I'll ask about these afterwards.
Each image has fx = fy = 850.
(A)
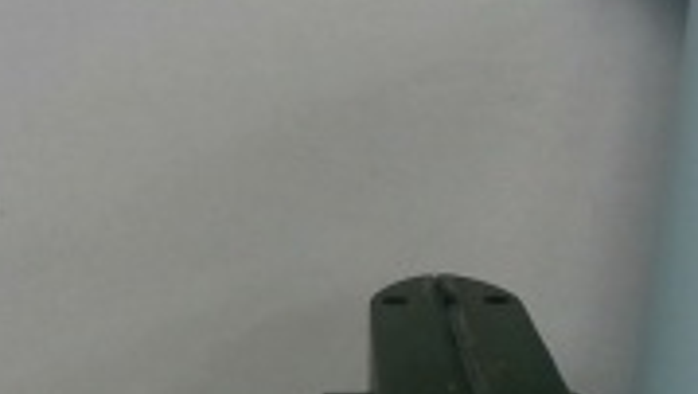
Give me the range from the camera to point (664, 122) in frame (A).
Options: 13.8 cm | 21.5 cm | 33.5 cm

13.8 cm

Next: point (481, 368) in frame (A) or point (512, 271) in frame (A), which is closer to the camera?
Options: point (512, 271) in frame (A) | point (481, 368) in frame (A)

point (481, 368) in frame (A)

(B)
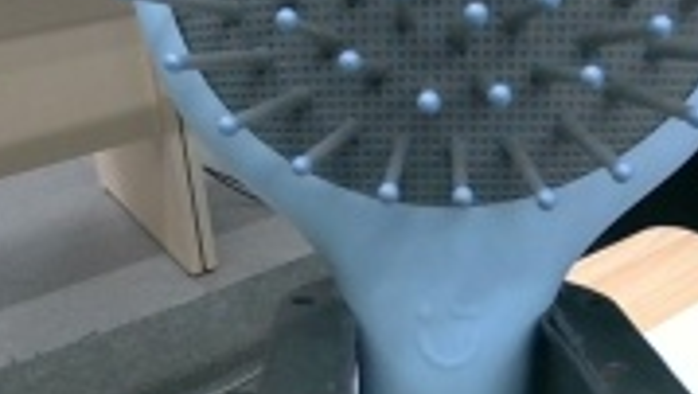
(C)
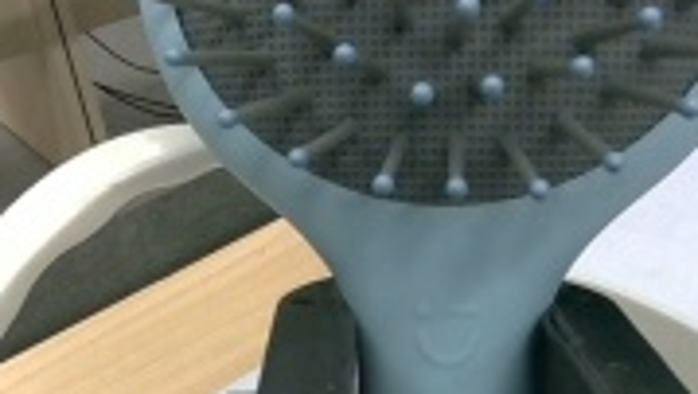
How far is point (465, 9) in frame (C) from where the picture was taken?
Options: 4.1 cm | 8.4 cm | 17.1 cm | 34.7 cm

8.4 cm

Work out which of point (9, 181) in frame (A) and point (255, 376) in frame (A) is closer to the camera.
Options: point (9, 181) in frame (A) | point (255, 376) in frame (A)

point (255, 376) in frame (A)

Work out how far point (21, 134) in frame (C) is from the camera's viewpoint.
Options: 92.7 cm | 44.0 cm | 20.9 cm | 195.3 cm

195.3 cm

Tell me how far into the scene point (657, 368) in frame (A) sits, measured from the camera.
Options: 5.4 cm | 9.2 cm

9.2 cm

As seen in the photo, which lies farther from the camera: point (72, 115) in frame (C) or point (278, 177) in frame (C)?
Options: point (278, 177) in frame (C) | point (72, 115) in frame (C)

point (72, 115) in frame (C)

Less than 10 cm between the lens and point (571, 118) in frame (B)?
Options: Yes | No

Yes

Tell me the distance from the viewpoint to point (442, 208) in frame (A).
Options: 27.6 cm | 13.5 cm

13.5 cm

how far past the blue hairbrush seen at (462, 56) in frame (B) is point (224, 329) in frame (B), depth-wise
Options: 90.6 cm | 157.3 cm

157.3 cm

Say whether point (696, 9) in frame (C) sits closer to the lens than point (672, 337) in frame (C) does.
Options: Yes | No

Yes

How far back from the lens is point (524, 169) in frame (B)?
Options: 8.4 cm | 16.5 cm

8.4 cm

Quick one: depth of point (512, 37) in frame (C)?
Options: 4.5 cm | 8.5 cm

8.5 cm

